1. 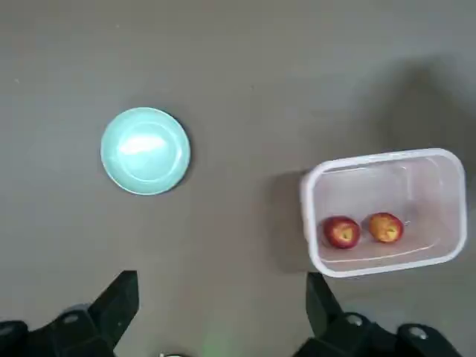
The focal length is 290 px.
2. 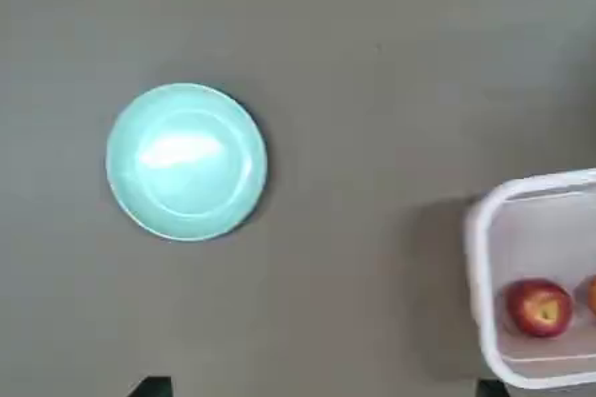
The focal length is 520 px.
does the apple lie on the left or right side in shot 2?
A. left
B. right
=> B
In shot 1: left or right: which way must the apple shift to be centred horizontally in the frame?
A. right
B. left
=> B
